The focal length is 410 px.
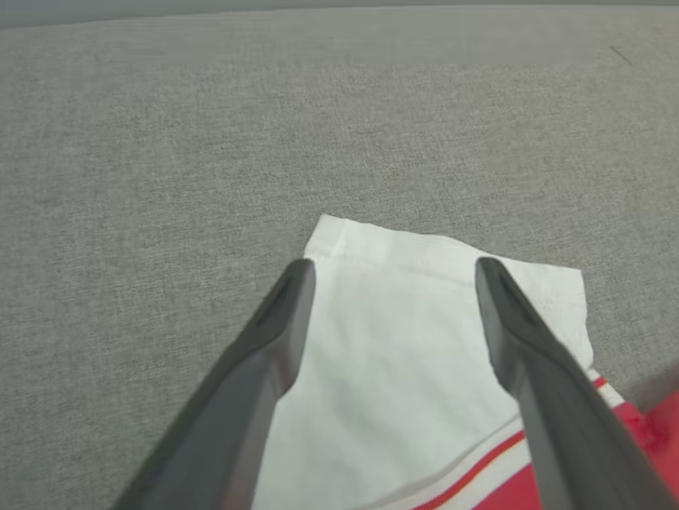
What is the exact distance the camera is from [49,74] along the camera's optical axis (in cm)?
20.2

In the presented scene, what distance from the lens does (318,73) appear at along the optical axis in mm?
215

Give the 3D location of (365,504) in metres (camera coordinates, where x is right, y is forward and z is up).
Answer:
(0.010, 0.150, -0.091)

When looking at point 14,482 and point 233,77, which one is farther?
point 233,77

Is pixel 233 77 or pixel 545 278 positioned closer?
pixel 545 278

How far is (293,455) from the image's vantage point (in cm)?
15.3

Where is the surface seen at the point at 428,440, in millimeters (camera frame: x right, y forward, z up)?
(35, 156, -71)

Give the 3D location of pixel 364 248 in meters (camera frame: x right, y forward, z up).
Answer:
(0.011, 0.179, 0.003)

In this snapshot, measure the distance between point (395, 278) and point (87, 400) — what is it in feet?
0.404

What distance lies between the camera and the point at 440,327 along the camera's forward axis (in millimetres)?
165

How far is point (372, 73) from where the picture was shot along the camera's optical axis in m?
0.219

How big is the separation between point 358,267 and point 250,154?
0.239ft

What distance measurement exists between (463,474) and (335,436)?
5.1 cm

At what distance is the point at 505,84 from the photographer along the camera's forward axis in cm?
22.6

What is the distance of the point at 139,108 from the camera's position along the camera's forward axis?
19.7 centimetres

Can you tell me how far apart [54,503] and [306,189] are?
146 mm

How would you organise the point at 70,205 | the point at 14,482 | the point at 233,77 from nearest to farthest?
the point at 14,482, the point at 70,205, the point at 233,77

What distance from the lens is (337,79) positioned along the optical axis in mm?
215

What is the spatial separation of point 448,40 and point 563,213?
12.6 centimetres

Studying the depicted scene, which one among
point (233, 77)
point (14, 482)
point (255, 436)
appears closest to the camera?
point (255, 436)

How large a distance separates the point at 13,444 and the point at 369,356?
0.128 m

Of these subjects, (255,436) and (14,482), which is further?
(14,482)

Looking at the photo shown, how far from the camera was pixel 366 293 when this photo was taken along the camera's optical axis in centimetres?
17.1
